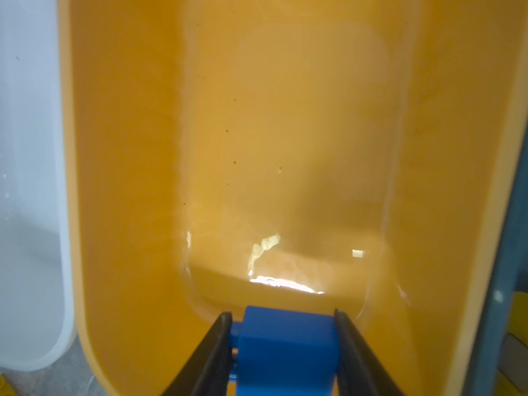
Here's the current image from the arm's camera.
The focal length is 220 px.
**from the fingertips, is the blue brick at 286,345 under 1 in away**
yes

